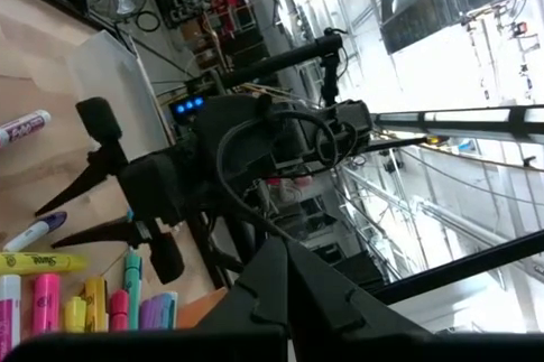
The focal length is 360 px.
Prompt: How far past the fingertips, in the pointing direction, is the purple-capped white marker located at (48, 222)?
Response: 22.0 centimetres

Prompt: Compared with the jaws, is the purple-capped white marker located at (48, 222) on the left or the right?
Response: Left

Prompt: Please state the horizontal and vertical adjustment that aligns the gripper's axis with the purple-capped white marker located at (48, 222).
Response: 21.0 centimetres left and 9.0 centimetres down

